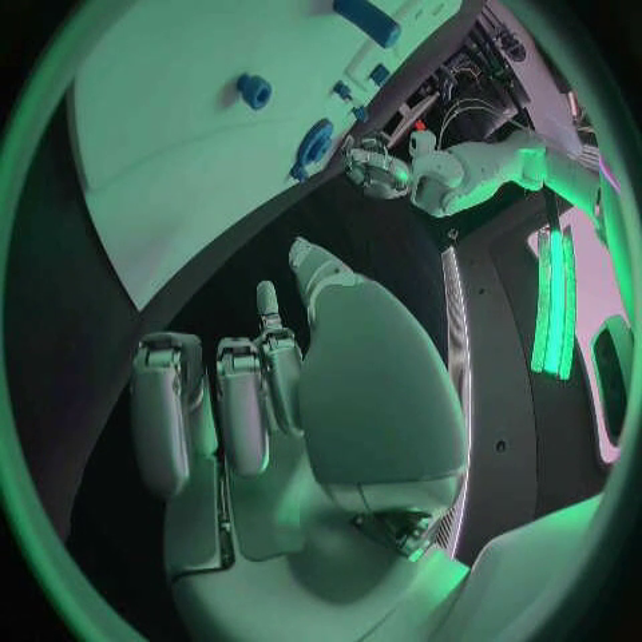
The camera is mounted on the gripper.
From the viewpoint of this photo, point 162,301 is 16 cm away.
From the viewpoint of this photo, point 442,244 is 217 cm away.
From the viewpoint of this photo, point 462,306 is 165 cm away.
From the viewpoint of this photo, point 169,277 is 14 cm away.
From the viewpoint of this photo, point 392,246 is 140 cm away.
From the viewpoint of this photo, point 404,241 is 155 cm away.
